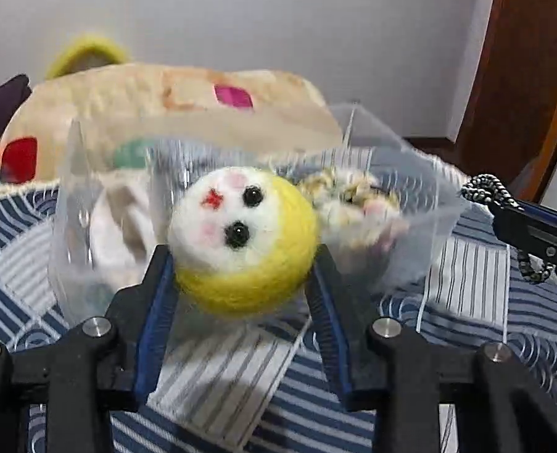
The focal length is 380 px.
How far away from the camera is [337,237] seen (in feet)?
0.644

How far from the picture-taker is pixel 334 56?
1677 millimetres

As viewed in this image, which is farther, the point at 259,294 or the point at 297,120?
the point at 297,120

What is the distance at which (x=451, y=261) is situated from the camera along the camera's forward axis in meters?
0.289

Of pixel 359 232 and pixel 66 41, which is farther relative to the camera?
pixel 66 41

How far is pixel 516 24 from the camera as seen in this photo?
1623 millimetres

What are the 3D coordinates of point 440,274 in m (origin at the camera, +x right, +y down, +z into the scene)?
(0.128, 0.042, 0.282)

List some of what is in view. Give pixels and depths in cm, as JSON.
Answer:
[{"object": "cream blanket", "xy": [176, 101], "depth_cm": 68.6}, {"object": "brown wooden door", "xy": [533, 8], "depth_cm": 148.0}, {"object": "blue-and-white patterned bedspread", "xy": [231, 385], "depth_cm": 19.9}]

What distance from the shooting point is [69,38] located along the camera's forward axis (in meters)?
1.180

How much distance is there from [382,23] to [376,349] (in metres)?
1.950

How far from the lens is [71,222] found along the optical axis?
183 millimetres

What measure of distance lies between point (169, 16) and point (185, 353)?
1450mm

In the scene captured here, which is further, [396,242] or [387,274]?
[387,274]

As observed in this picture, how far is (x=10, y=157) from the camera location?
1.678ft

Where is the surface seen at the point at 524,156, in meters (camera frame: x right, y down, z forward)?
(1.396, -0.324, 1.787)

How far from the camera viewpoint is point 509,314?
252 millimetres

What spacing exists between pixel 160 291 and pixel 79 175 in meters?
0.177

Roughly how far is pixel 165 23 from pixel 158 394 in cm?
147.4
